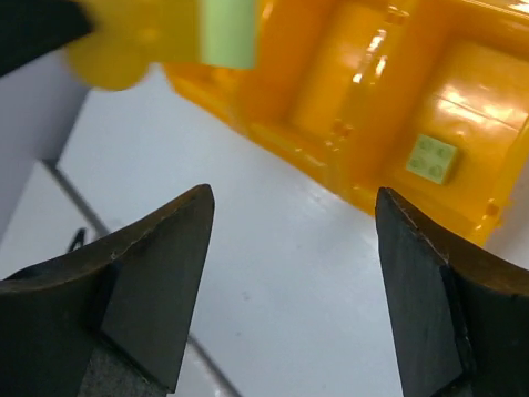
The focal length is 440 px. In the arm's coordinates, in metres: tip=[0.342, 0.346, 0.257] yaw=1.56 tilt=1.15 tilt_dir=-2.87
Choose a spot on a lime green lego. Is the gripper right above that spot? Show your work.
Lime green lego: at (430, 161)
Going straight down, the gripper lands at: (462, 212)
Offset right in the image ≈ -0.017 m
Offset up in the image ≈ 0.040 m
Image right, in the arm's axes = (cos(yaw), sin(yaw)) = (cos(1.56), sin(1.56)) = (0.011, 1.000)
Image up, in the arm's axes = (-sin(yaw), cos(yaw)) = (-1.000, 0.011)
Move = offset right · image right + offset up · image up = -0.017 · (0.011, 1.000) + 0.040 · (-1.000, 0.011) = (-0.040, -0.017) m
New position = tip + move = (0.342, 0.346) + (-0.040, -0.017) = (0.302, 0.329) m
Length of the move = √((-0.040)² + (-0.017)²) = 0.043 m
Lined up (within 0.02 m)? 0.043 ≥ 0.02, so no
